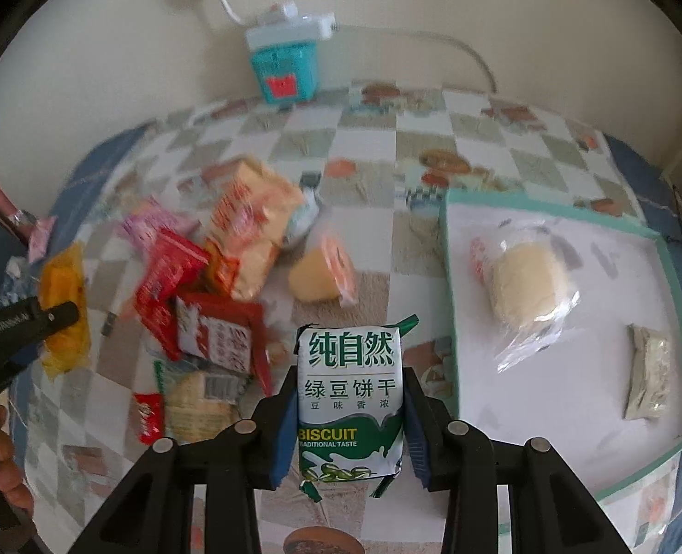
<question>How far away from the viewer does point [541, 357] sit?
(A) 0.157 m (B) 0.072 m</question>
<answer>A</answer>
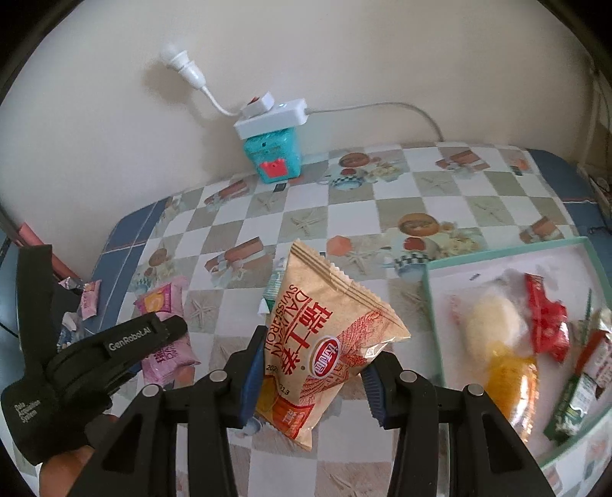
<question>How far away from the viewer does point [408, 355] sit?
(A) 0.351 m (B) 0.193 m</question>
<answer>B</answer>
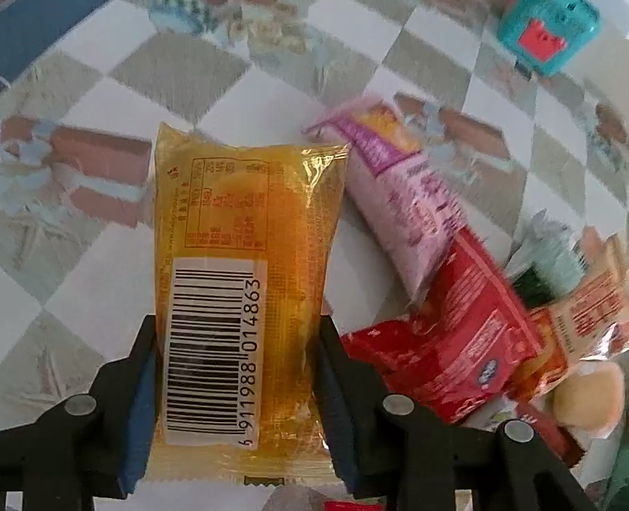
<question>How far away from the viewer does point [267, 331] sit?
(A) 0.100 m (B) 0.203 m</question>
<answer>A</answer>
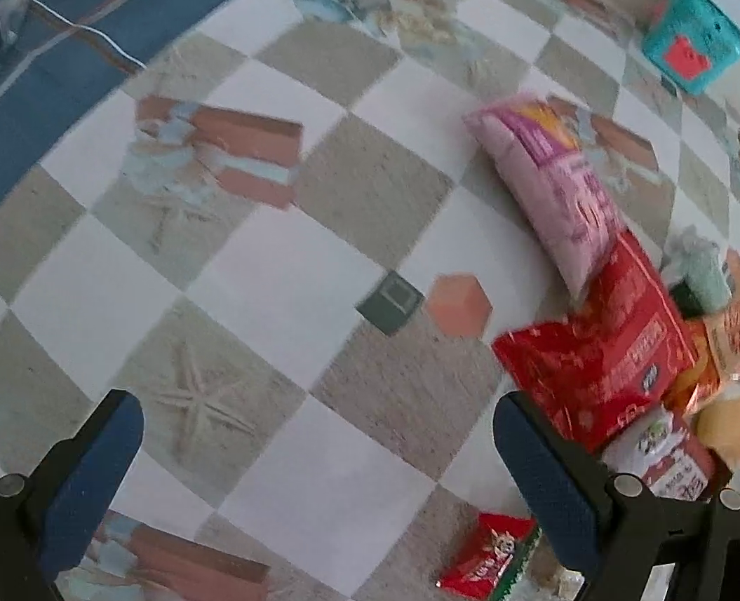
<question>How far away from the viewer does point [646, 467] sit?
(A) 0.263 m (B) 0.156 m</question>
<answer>B</answer>
